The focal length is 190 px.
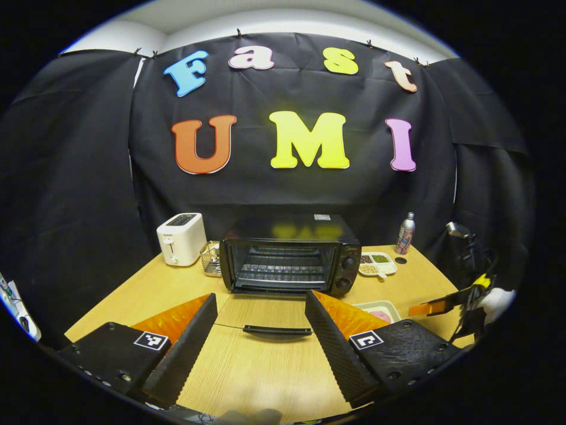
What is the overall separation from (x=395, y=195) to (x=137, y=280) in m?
1.103

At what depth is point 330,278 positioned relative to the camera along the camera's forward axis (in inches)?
16.93

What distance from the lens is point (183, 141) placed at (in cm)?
68.8

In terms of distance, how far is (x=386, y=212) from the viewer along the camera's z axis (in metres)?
0.795

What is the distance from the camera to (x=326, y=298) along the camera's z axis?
129 millimetres

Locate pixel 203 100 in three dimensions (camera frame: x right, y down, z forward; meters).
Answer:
(-0.340, -0.580, 0.654)

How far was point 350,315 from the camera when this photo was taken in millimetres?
101

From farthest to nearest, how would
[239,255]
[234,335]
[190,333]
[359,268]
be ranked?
[359,268] > [239,255] > [234,335] > [190,333]

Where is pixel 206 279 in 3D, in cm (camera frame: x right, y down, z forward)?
(-23.1, 23.3, 50.7)

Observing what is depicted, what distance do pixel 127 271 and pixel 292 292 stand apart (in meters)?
0.770

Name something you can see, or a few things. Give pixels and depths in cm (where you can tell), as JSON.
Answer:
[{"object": "black electric oven", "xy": [289, 262], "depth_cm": 55.0}, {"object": "wire rack", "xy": [211, 259]}, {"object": "white toaster", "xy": [181, 237], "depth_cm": 51.9}, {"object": "handle", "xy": [276, 330], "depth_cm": 32.0}]

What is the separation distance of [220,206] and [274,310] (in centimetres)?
53.2

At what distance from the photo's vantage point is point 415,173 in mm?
742

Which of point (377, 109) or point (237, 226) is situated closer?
point (237, 226)

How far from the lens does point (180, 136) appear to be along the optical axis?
2.231ft

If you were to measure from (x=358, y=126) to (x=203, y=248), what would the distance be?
0.879 meters

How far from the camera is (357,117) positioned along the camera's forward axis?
2.271 ft

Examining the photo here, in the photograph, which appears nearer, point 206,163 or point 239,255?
point 239,255
